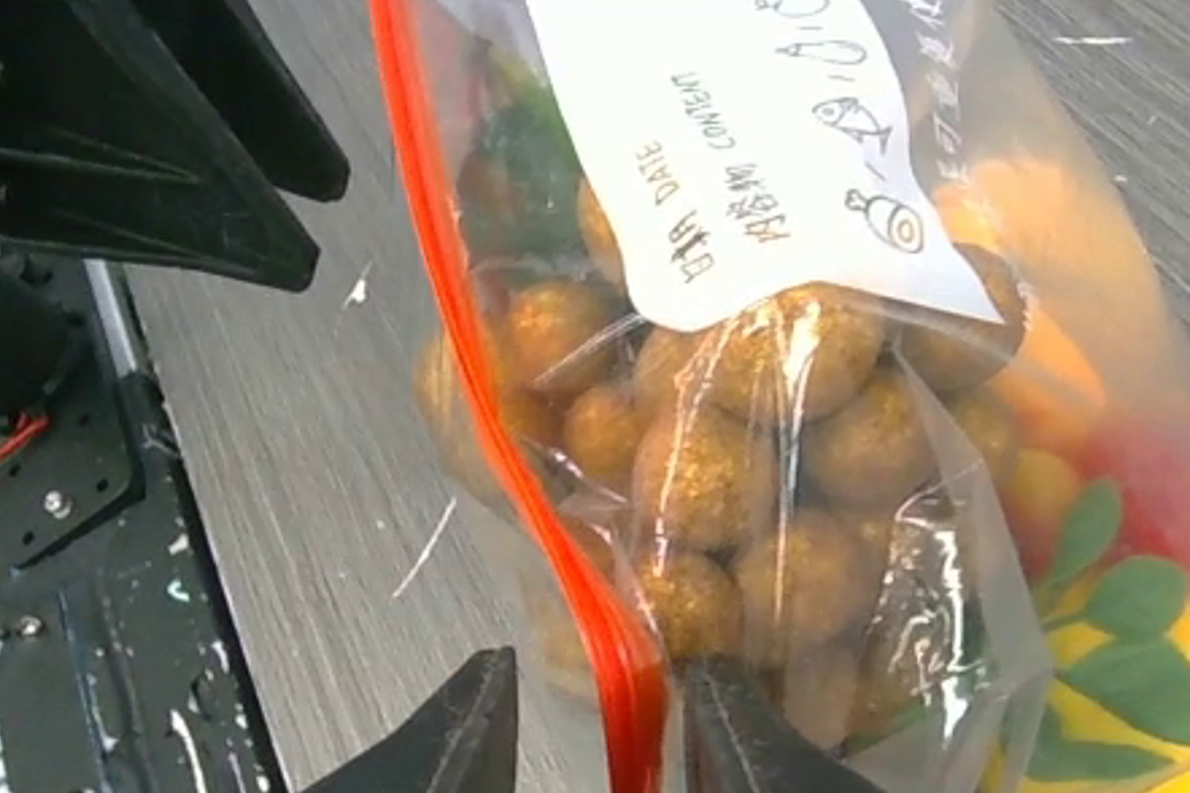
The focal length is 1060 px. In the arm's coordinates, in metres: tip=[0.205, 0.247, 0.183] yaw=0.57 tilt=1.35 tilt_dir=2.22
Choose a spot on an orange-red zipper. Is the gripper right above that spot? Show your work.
Orange-red zipper: pixel (492, 427)
Spot straight below the gripper: (598, 673)
Gap right in the picture ≈ -0.013 m
Gap up in the picture ≈ 0.037 m
Picture right, in the arm's axes = (cos(yaw), sin(yaw)) = (cos(0.57), sin(0.57)) = (0.842, 0.540)
Picture up, in the arm's axes = (-sin(yaw), cos(yaw)) = (-0.540, 0.842)
Move = gap right × picture right + gap up × picture up = -0.013 × (0.842, 0.540) + 0.037 × (-0.540, 0.842) = (-0.031, 0.024) m
New position = tip + move = (0.205, 0.247) + (-0.031, 0.024) = (0.174, 0.271) m
Length of the move = √((-0.031)² + 0.024²) = 0.039 m
Lined up (within 0.02 m)? 0.039 ≥ 0.02, so no
